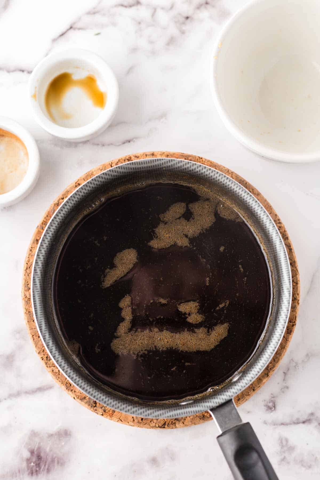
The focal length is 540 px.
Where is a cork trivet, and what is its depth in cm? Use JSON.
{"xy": [100, 407], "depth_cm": 35.2}
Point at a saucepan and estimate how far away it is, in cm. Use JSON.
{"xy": [213, 398], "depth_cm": 32.9}
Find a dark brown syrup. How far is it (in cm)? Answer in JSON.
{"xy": [163, 292], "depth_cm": 36.4}
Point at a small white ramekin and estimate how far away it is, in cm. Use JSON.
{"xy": [62, 67], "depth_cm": 39.8}
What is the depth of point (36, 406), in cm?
40.0
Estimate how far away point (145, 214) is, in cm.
36.9
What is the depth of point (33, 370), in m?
0.402
